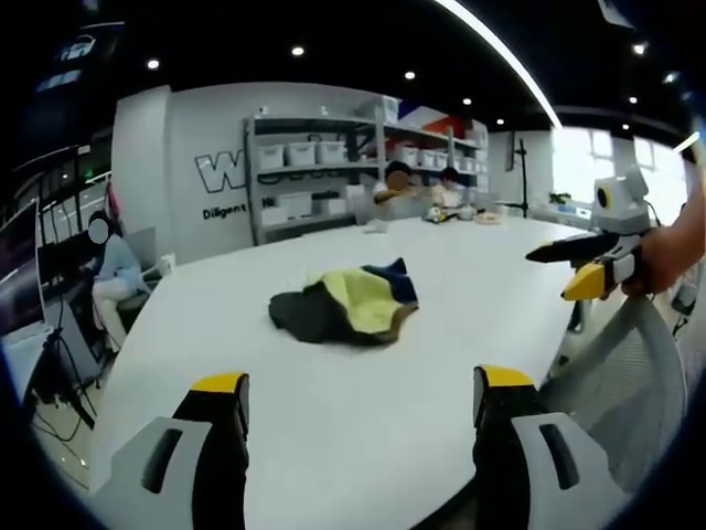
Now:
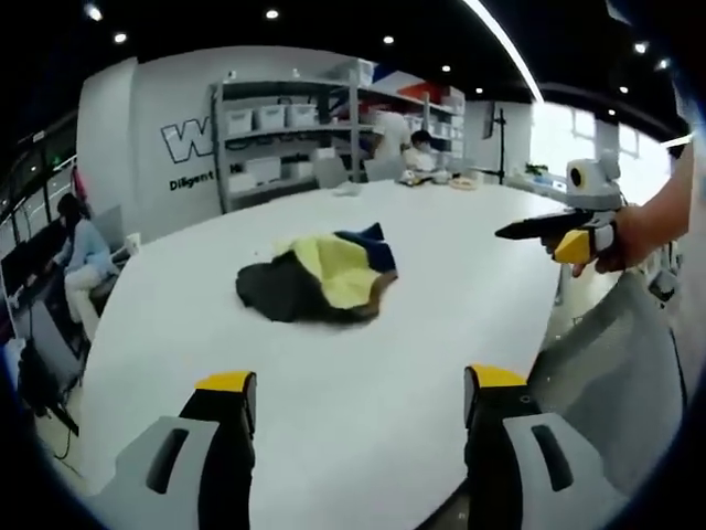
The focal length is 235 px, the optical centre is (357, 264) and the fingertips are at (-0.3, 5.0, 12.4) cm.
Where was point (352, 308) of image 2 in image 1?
[375, 333]
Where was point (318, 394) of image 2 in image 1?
[338, 405]
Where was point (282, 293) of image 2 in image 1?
[312, 318]
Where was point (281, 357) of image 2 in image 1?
[307, 372]
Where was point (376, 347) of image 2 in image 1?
[396, 368]
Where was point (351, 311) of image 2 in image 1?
[373, 336]
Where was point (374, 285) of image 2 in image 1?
[396, 314]
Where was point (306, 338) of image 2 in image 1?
[331, 358]
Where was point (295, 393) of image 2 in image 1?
[317, 403]
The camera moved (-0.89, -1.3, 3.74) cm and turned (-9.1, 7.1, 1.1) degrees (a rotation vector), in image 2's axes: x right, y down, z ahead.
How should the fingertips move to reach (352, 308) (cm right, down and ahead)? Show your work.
In image 1: (375, 333)
Lens distortion: too large to triangulate
Estimated depth ≈ 34.8 cm
Right of the camera = (x - centre x) × depth / focal length = (352 - 357) × 34.8 / 235 = -0.7 cm
Down from the camera = (y - centre y) × depth / focal length = (308 - 264) × 34.8 / 235 = 6.5 cm
Offset = (right, down, depth) - fingertips = (-0.7, 6.5, 34.8) - (-0.3, 5.0, 12.4) = (-0.4, 1.5, 22.4) cm
Between the fingers? no
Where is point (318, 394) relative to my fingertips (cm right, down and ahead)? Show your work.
In image 1: (338, 405)
Lens distortion: too large to triangulate
Estimated depth ≈ 22.6 cm
Right of the camera ≈ -4.3 cm
Down from the camera ≈ 14.3 cm
Offset = (right, down, depth) - fingertips = (-4.3, 14.3, 22.6) - (-0.3, 5.0, 12.4) = (-4.0, 9.3, 10.2) cm
Between the fingers? no
